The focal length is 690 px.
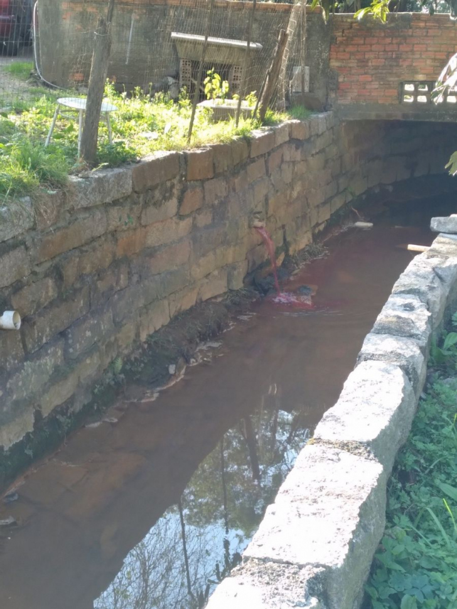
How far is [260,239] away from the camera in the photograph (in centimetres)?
704

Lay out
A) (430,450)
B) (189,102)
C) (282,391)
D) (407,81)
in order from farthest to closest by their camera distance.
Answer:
(407,81) → (189,102) → (282,391) → (430,450)

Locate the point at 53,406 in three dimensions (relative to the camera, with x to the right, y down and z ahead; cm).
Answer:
(-106, 62, 420)

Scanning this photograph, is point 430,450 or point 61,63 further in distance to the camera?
point 61,63

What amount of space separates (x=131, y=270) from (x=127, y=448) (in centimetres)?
131

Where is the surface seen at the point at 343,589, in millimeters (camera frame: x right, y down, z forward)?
(316, 787, 1915)

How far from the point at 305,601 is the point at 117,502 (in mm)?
2262

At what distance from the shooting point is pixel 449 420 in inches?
127

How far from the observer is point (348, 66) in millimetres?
8734

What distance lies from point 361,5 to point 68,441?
7.66m

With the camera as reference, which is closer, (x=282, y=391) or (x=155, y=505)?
(x=155, y=505)

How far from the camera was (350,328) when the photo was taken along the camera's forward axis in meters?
6.18

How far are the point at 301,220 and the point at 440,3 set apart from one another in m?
5.59

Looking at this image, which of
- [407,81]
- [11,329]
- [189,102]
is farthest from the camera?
[407,81]

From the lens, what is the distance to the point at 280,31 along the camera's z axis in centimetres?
732

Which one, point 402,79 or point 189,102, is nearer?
point 189,102

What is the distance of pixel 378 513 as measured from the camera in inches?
89.9

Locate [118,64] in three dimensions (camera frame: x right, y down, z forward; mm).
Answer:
(-1308, -2843, 8242)

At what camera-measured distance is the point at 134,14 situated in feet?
26.4

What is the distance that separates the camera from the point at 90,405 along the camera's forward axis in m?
4.56

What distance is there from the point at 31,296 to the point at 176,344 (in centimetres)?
164

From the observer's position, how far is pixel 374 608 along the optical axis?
2184 mm

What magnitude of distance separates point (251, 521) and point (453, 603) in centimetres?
175
